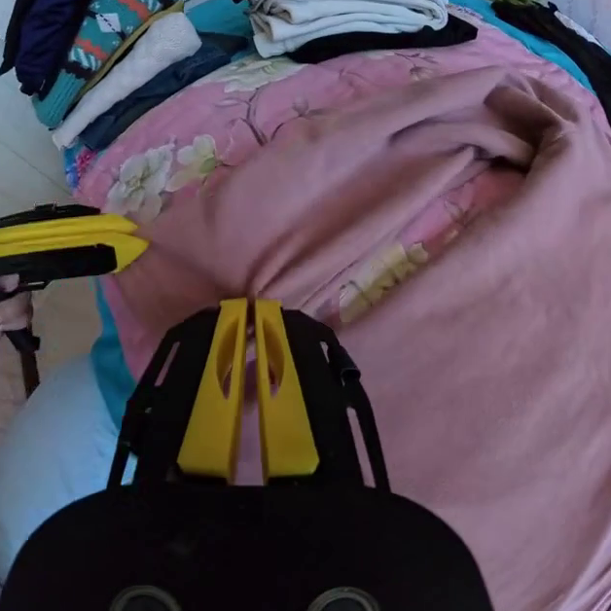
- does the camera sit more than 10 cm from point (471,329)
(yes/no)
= Yes
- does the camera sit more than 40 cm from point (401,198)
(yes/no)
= No
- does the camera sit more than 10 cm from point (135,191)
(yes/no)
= Yes
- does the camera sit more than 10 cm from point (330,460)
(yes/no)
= No
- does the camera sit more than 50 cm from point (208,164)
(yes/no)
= No
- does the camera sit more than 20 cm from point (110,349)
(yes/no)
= Yes
